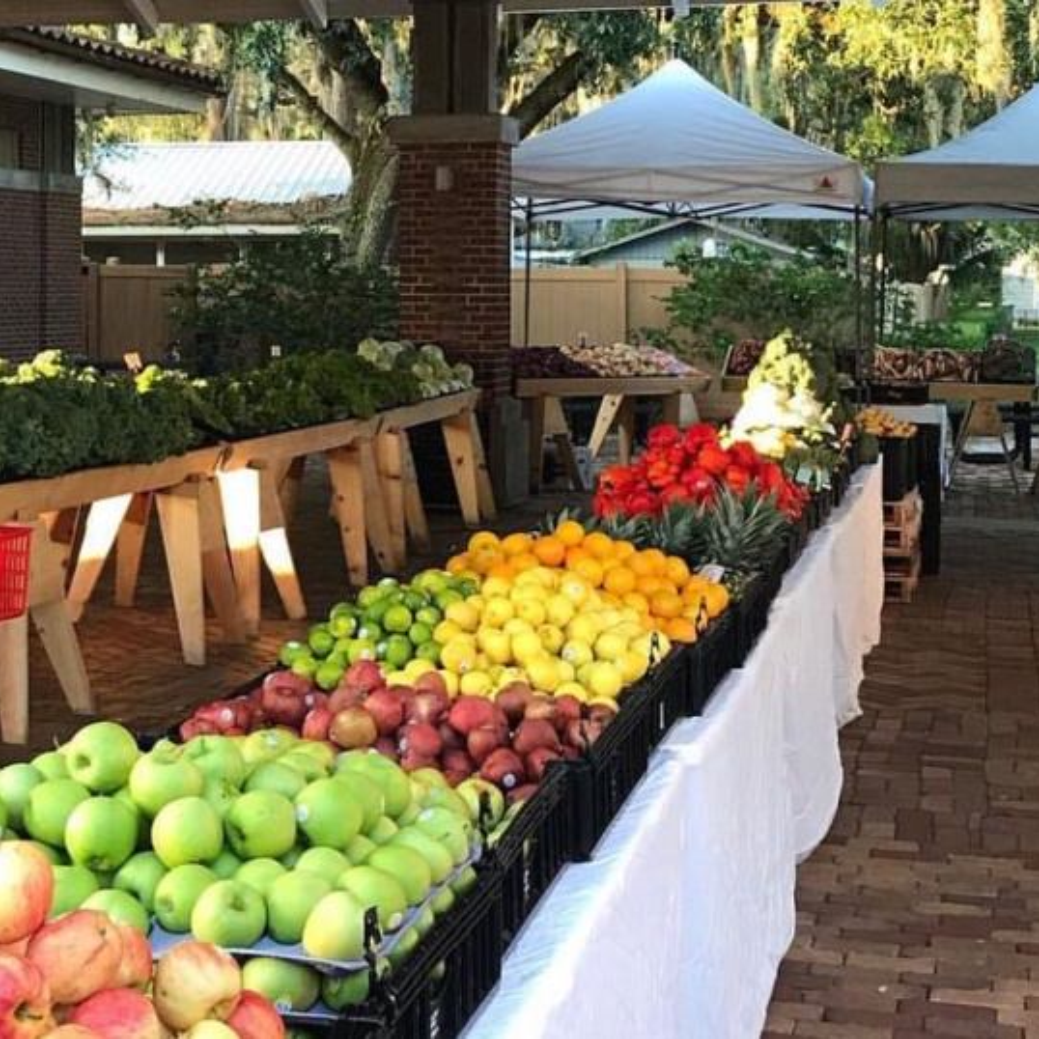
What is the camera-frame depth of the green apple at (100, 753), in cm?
311.3
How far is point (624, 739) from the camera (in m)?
4.000
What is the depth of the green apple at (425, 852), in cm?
315.6
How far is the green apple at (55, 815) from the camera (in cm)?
299.6
